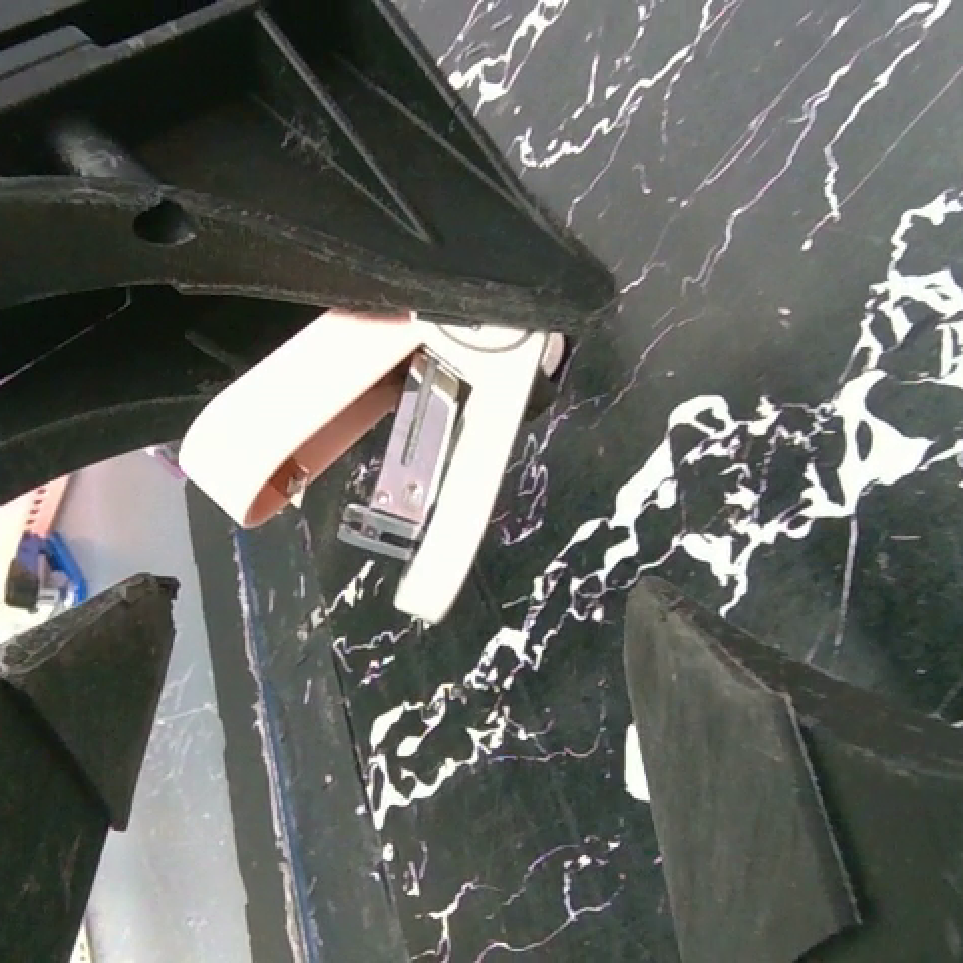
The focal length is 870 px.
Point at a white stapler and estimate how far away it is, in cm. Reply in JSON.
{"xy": [444, 372], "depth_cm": 15.2}
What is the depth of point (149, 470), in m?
0.651
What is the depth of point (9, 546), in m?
0.846
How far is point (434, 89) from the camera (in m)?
0.156
